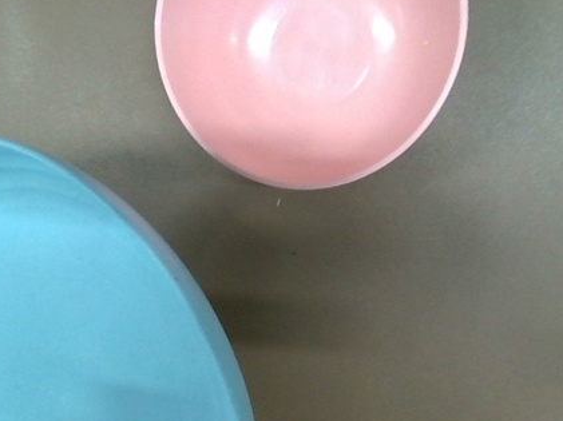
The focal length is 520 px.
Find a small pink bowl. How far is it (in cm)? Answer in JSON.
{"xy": [313, 60], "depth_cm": 26.9}
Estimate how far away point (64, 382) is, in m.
0.208
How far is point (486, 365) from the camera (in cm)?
29.4
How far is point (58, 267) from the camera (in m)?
0.189
